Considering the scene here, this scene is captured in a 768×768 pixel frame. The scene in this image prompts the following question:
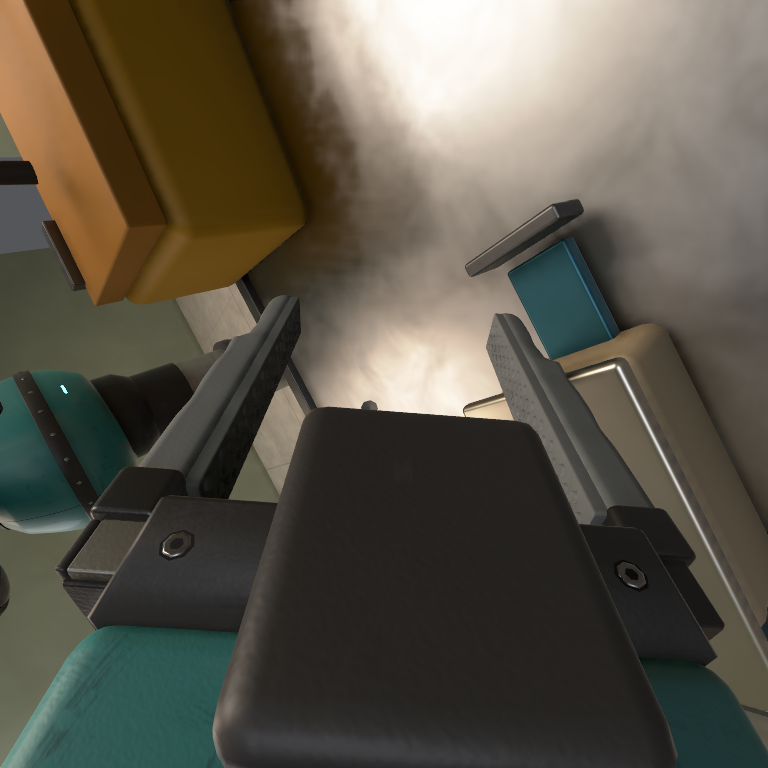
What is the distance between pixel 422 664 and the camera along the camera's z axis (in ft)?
0.091

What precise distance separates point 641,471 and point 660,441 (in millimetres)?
14

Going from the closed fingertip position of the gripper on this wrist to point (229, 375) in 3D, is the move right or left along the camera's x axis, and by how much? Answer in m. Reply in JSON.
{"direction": "left", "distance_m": 0.048}

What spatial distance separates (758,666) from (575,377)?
0.117 m

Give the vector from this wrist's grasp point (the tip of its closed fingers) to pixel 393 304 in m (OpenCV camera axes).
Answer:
(0.003, -0.038, 0.146)

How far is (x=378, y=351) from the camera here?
13.68 inches

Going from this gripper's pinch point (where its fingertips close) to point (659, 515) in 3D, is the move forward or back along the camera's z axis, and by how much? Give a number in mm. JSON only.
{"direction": "back", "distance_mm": 88}

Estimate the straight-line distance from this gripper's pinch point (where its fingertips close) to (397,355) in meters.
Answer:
0.166

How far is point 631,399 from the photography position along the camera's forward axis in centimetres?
13.0

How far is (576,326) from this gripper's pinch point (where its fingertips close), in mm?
100

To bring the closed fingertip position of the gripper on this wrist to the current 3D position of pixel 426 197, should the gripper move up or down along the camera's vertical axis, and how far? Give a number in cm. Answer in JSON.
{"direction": "up", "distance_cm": 9.6}

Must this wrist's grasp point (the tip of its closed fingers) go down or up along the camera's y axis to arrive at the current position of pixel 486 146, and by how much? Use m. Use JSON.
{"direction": "up", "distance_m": 0.106}

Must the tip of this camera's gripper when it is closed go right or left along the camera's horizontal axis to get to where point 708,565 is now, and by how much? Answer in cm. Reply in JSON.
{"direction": "right", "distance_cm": 10.6}

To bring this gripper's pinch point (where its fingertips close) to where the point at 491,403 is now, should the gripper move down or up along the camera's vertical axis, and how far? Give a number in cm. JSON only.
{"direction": "down", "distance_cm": 3.5}

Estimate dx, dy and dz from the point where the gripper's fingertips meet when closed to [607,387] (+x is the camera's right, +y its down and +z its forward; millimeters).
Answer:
(72, 27, -32)

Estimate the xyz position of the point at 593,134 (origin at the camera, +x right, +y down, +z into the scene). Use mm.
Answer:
(97, -116, 181)

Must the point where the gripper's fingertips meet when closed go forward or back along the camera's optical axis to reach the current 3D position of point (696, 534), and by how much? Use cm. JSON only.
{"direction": "back", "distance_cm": 3.4}

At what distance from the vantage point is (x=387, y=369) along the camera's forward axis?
34.8cm

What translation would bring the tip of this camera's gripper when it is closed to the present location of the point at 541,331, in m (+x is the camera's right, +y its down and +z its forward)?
(0.082, -0.003, 0.047)
